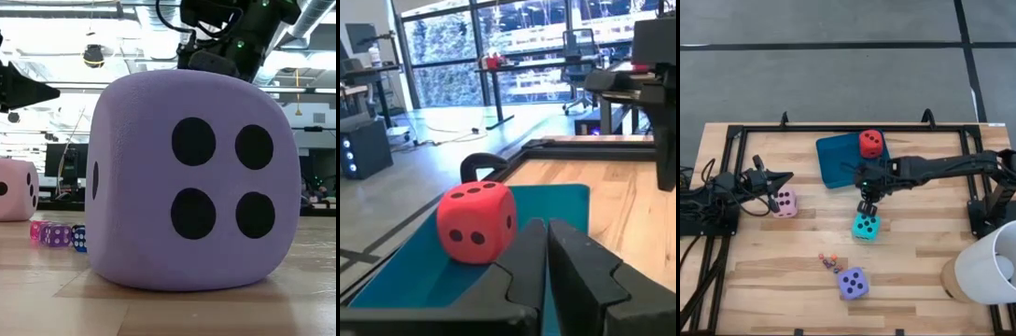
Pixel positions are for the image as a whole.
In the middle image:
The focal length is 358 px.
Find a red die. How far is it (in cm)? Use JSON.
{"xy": [478, 221], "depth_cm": 40.5}
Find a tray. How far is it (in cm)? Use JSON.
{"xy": [564, 202], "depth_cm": 46.1}
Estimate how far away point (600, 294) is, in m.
0.063
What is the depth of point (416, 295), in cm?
37.1
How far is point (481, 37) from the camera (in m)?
4.827
